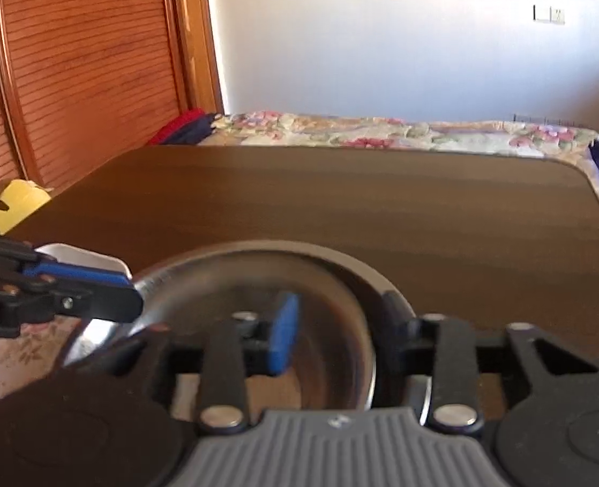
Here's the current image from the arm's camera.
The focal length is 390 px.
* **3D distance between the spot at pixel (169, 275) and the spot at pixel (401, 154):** 12.3 inches
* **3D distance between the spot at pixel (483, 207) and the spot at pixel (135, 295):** 10.5 inches
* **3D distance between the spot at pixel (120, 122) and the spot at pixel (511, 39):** 67.4 inches
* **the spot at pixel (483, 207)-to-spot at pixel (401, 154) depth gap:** 4.2 inches
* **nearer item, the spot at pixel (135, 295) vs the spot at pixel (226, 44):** the spot at pixel (135, 295)
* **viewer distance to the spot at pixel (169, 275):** 6.7 inches
